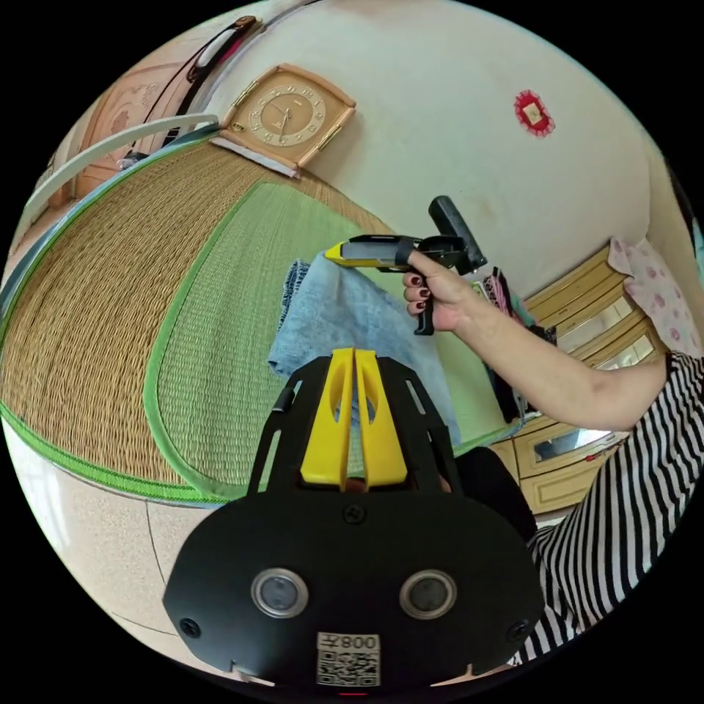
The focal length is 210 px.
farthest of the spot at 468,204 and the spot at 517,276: spot at 517,276
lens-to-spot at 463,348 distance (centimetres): 81.8
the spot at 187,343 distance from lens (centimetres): 18.5
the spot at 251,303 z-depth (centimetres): 26.7
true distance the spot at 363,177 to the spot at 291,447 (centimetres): 102.3
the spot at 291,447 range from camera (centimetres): 6.9
